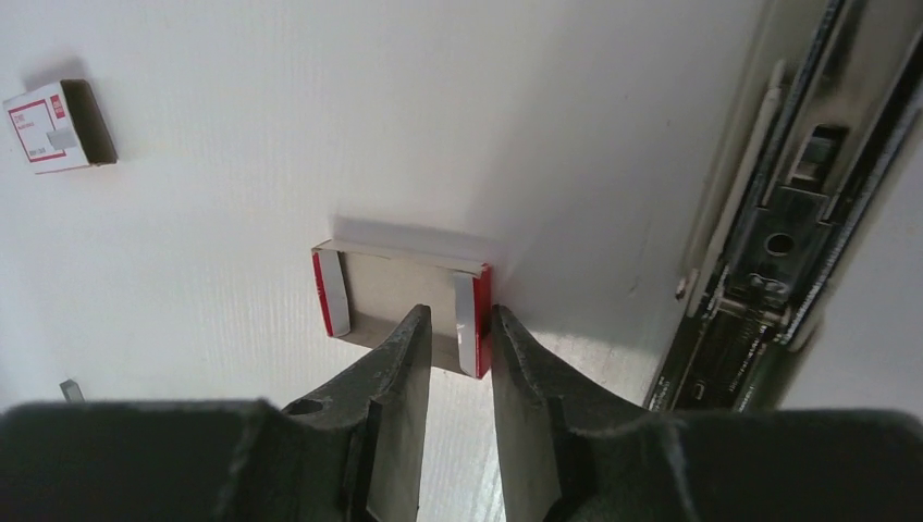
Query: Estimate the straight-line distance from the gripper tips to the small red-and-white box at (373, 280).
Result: 34 mm
